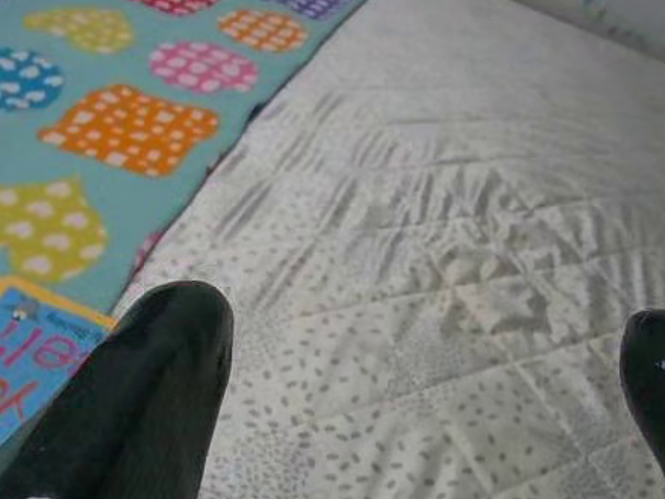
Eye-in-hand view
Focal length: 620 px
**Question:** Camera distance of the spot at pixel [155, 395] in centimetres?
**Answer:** 7.0

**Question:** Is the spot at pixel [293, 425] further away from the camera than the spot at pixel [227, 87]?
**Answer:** no

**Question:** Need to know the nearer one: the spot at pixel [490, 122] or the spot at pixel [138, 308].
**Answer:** spot at pixel [138, 308]

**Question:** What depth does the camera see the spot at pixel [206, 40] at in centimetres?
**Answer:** 85.3

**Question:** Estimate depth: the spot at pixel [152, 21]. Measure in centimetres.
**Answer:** 85.7

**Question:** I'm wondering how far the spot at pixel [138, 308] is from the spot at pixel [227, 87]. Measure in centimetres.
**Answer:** 72.1

